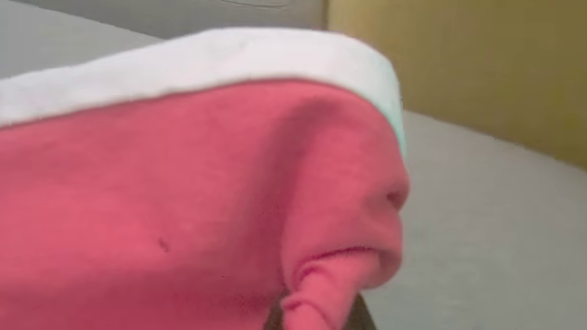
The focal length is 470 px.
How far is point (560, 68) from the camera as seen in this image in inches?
15.36

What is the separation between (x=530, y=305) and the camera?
210 millimetres

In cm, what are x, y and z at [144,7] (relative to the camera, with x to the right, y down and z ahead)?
(-12.8, -13.3, 44.2)

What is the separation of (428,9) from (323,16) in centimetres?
15.9

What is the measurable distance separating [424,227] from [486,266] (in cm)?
3.6

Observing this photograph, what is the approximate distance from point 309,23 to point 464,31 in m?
0.167

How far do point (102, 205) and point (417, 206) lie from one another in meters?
0.174

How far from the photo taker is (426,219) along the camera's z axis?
0.780 feet

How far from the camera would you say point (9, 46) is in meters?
0.263

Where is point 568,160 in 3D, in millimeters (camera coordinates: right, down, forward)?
(267, -5, 451)

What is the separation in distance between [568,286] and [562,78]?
0.227 meters

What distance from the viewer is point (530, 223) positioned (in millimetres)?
265

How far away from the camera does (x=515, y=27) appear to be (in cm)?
37.3

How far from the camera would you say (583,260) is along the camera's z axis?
25.1 centimetres

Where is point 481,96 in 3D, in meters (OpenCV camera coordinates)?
(0.160, -0.058, 0.412)

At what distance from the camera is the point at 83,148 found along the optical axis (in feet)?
0.369

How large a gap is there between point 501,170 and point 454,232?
0.308 feet

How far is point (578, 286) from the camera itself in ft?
0.758
